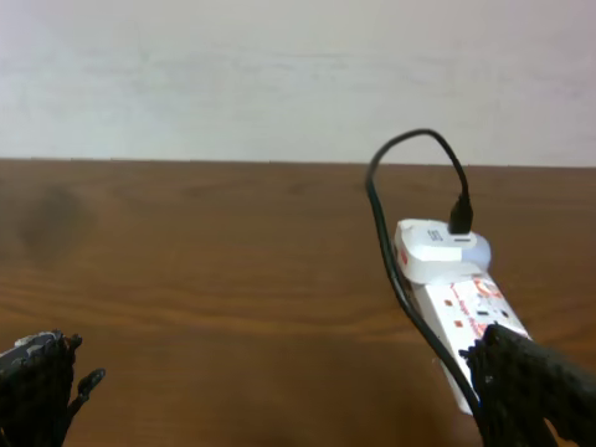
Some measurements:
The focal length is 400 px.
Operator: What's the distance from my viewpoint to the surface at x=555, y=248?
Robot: The camera is 44 centimeters from the surface at x=555, y=248.
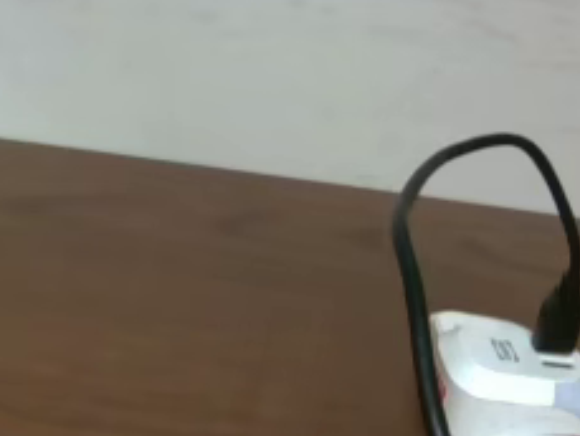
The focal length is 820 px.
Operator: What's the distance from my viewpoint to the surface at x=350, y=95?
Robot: The camera is 61 centimeters from the surface at x=350, y=95.
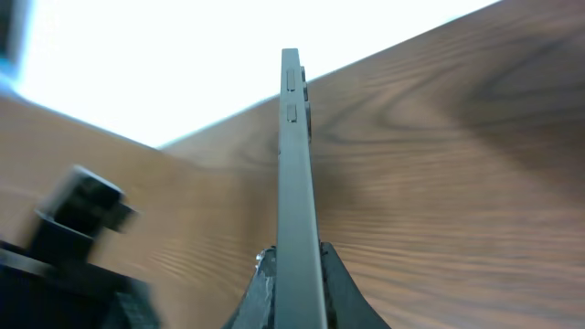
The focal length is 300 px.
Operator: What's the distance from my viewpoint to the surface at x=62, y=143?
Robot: The camera is 78 centimeters from the surface at x=62, y=143.
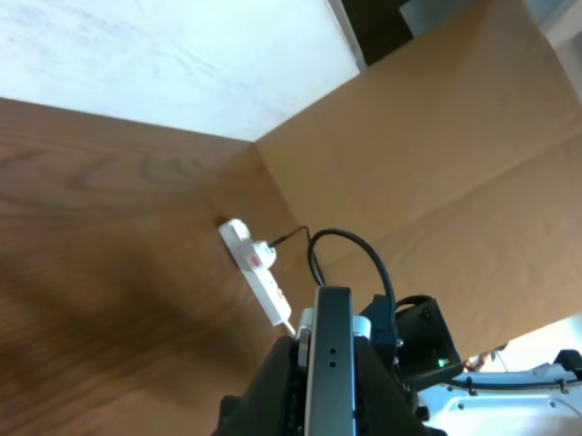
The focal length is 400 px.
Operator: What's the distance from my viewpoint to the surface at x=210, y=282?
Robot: The camera is 63 centimeters from the surface at x=210, y=282.
